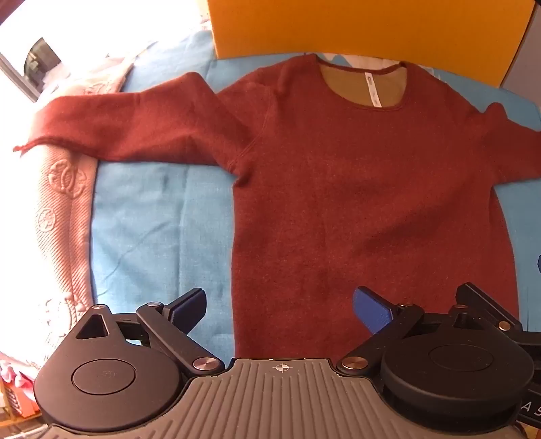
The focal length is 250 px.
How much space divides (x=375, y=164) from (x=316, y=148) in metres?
0.08

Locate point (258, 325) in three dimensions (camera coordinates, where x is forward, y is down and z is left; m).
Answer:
(0.248, 0.098, 0.020)

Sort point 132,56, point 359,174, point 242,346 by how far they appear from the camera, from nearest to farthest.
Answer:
point 242,346, point 359,174, point 132,56

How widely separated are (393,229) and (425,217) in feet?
0.16

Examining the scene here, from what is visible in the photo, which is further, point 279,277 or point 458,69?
point 458,69

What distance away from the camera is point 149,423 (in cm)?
3.8

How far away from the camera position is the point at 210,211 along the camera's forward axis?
0.952 ft

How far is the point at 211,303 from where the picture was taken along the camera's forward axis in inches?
10.26

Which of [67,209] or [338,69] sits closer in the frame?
[67,209]

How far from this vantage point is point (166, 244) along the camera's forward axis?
27.7 centimetres

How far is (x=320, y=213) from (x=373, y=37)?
0.33 m

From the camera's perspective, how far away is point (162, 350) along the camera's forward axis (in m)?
0.07

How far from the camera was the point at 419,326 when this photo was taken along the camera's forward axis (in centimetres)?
8.7

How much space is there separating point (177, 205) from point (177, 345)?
0.812 feet

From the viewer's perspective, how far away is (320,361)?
0.07 meters

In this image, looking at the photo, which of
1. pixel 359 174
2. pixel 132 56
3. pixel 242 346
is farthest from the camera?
pixel 132 56

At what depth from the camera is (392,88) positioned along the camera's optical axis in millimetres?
330

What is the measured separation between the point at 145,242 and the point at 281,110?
0.24 m

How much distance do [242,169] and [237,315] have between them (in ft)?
0.53

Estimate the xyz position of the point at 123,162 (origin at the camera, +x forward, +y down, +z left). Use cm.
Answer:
(30.8, -9.6, 22.2)

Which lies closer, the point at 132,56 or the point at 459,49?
the point at 459,49

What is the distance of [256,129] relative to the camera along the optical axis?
309 millimetres

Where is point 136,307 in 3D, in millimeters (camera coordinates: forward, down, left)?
(256, 91, 166)
